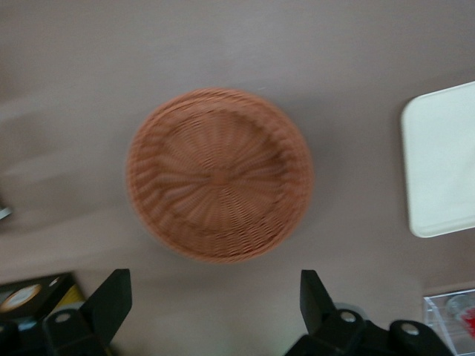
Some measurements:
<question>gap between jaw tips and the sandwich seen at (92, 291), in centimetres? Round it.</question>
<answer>I'd need a view that shows the sandwich, and this one doesn't.</answer>
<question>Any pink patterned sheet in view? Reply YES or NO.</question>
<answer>NO.</answer>
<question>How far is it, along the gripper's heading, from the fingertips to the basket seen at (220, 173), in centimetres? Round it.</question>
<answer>34 cm.</answer>
